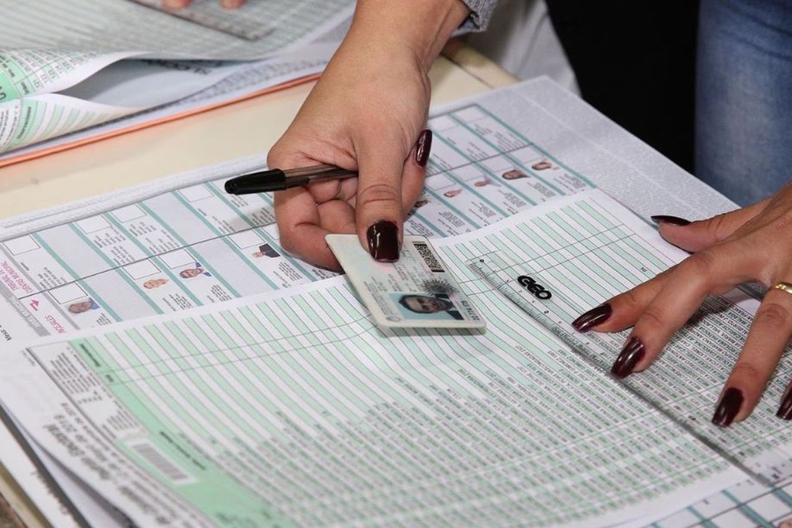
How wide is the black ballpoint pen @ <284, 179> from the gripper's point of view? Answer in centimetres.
Around 0.9 cm across.
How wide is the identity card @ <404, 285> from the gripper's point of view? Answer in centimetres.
Around 4.7 cm across.
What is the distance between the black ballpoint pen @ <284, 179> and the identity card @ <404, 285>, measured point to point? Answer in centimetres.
I'd say 9.9 cm.
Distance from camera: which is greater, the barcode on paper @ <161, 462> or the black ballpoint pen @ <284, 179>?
That's the black ballpoint pen.
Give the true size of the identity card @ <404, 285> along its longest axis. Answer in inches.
I'd put the identity card @ <404, 285> at 3.5 in.
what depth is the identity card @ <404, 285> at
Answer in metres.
The depth is 0.817 m.
